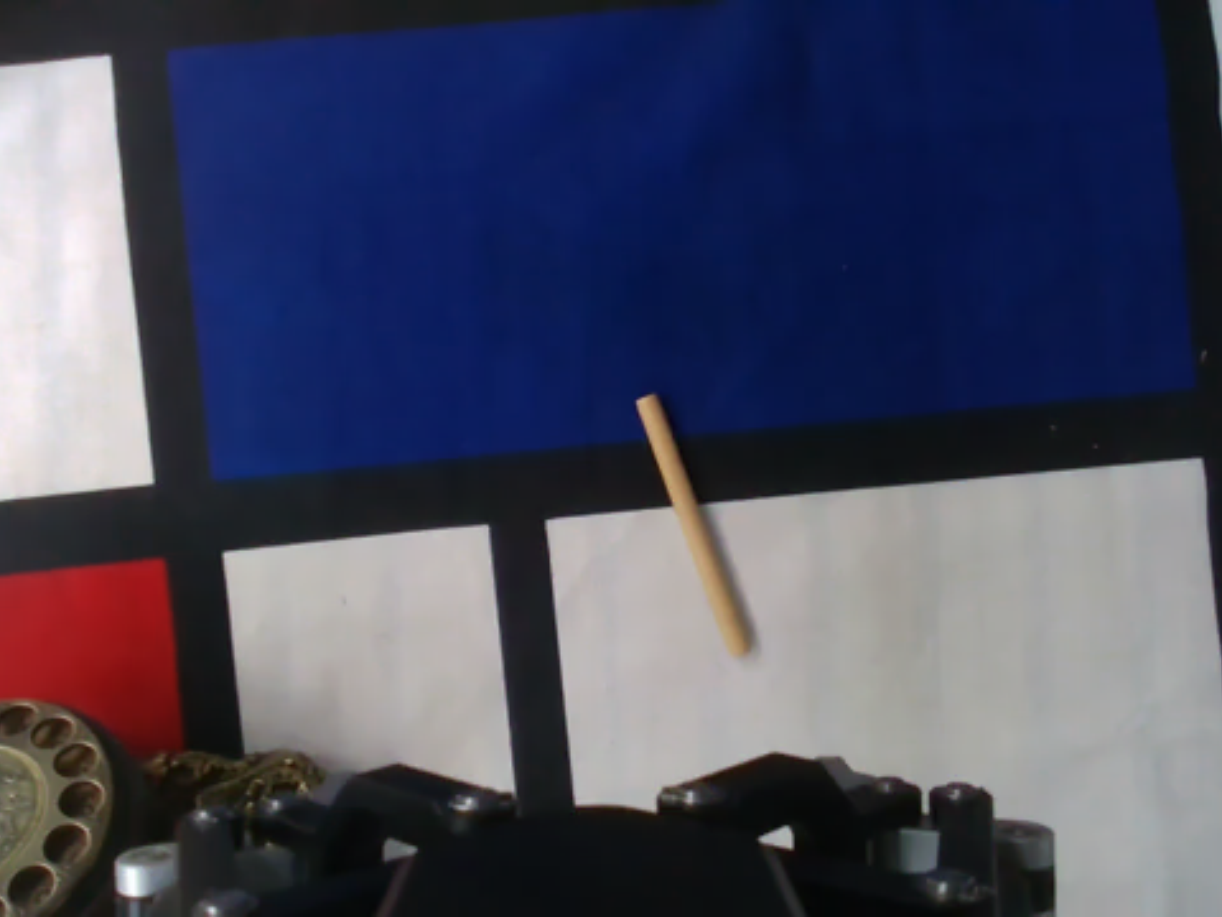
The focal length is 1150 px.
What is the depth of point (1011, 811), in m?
0.42
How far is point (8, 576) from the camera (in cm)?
41.6
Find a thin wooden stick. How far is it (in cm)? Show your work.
Pixel: (691, 520)
Endpoints: (645, 399), (742, 653)
Size in pixels = √((742 - 645)² + (653 - 399)²) = 272 px
Physical size ≈ 10.0 cm
Depth = focal length · physical size / size in pixels = 1150 · 10.0 / 272 = 42.3 cm
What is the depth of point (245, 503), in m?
0.42
